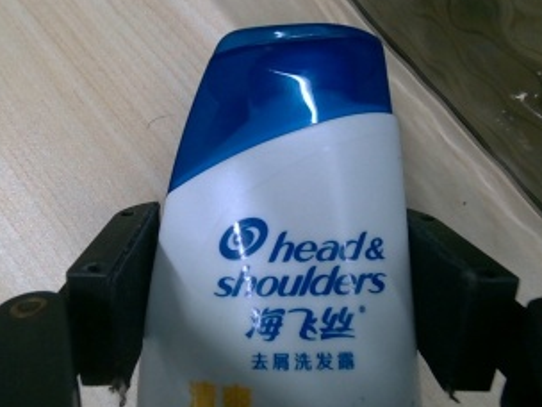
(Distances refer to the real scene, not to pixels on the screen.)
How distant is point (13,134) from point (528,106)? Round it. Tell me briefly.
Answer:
They're about 0.14m apart.
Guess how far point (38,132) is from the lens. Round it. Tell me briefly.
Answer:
I'd estimate 0.11m.
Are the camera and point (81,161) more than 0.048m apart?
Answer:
Yes.
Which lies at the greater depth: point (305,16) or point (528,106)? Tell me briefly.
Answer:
Point (305,16), I'd say.
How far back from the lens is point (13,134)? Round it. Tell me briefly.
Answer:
The camera is 0.11m from point (13,134).
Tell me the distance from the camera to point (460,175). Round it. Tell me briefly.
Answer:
About 0.12m.
